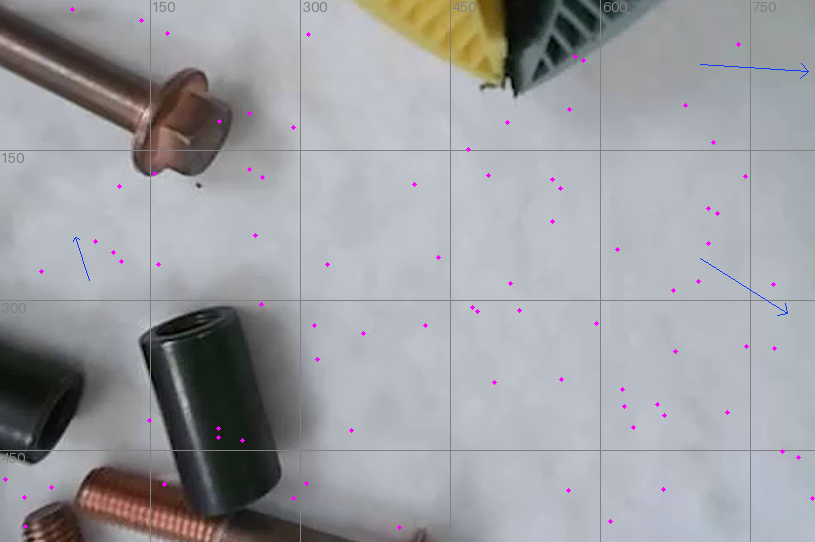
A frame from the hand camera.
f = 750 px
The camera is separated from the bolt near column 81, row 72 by twelve centimetres.
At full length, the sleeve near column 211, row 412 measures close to four centimetres.
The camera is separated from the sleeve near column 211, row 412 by thirteen centimetres.
